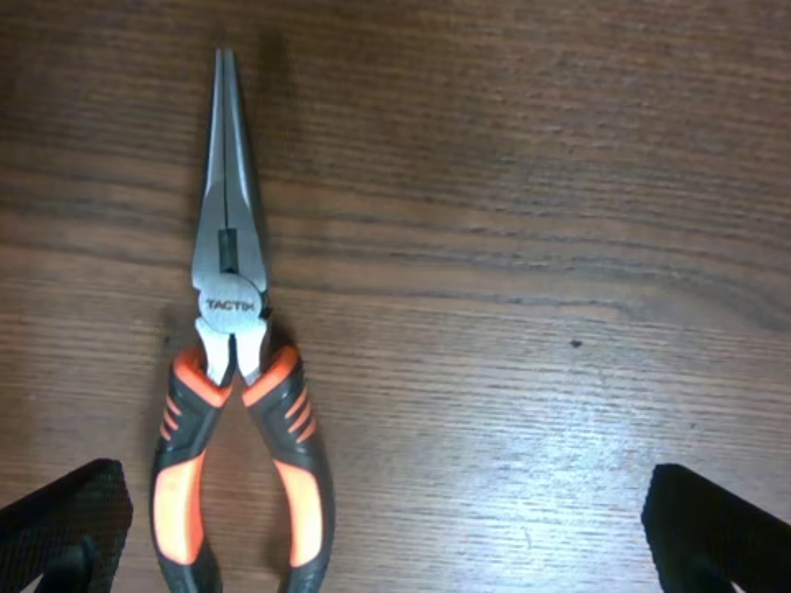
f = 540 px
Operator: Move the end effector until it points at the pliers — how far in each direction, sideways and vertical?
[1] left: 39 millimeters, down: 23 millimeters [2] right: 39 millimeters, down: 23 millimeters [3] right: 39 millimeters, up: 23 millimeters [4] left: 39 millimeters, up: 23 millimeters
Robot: 4
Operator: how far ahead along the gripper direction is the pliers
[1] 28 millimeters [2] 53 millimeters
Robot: 2
